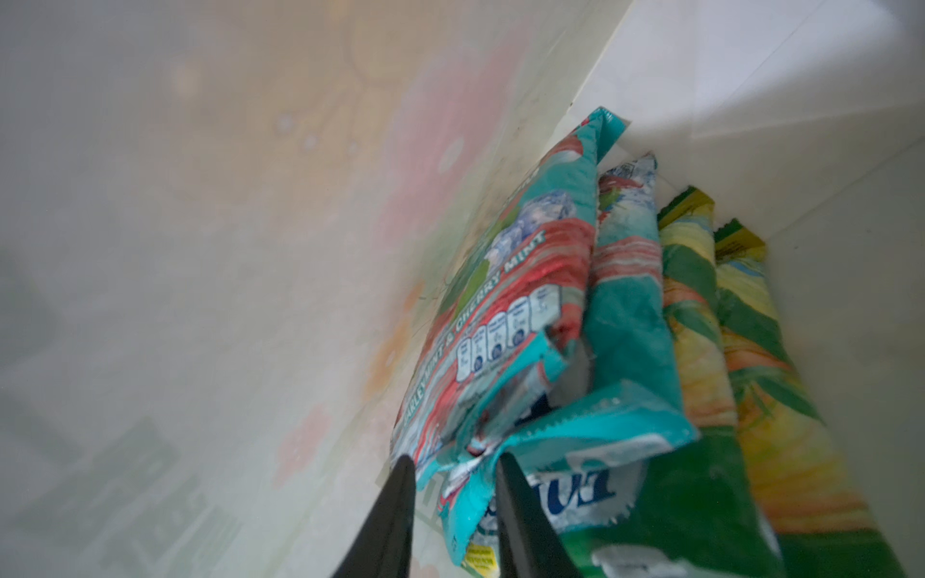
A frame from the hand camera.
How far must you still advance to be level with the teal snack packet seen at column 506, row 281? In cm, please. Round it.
3 centimetres.
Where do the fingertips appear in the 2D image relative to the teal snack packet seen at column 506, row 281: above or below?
Below.
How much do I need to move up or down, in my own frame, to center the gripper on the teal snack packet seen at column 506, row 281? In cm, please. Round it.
4 centimetres up.
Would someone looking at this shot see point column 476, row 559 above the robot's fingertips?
No.
